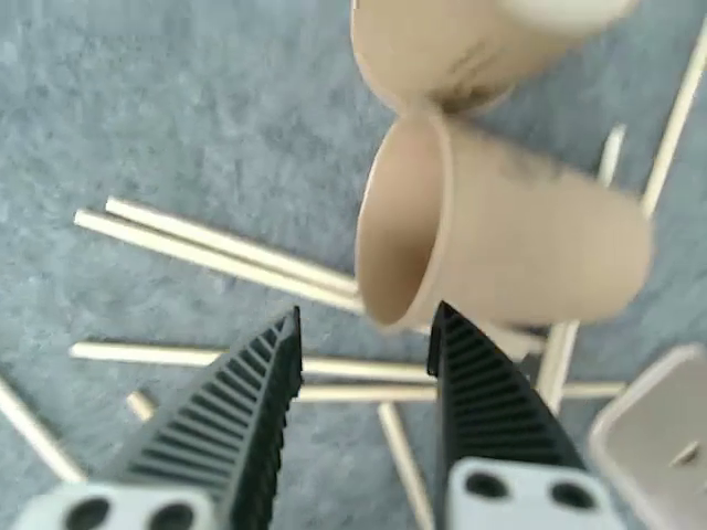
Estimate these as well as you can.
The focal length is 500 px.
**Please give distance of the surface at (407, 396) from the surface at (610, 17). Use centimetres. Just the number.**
16.0

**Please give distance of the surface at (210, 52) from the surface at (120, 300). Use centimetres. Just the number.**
10.1

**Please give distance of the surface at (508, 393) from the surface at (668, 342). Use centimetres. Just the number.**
18.9

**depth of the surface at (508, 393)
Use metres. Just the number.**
0.096

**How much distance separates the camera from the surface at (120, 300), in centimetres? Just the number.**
19.6

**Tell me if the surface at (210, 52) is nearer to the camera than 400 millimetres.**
Yes.

